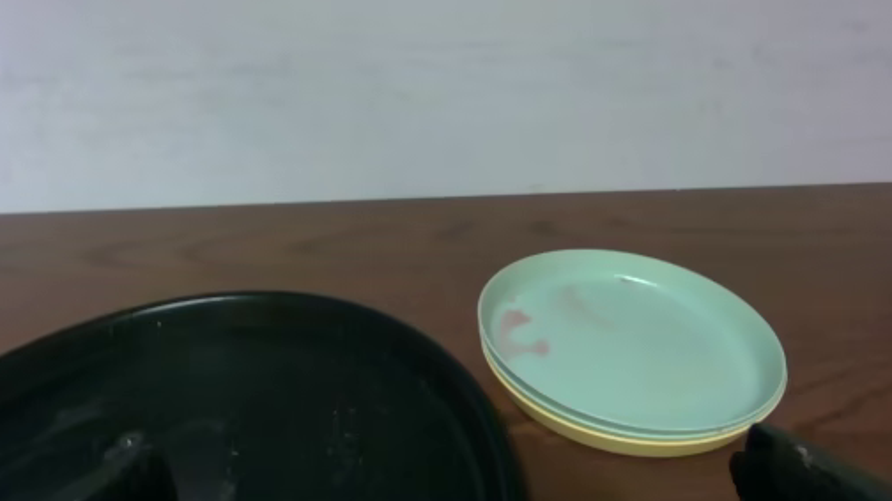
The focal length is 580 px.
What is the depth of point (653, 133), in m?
0.600
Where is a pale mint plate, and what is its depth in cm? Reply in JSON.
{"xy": [623, 339], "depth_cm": 38.4}
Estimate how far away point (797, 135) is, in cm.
60.6
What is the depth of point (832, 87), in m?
0.582
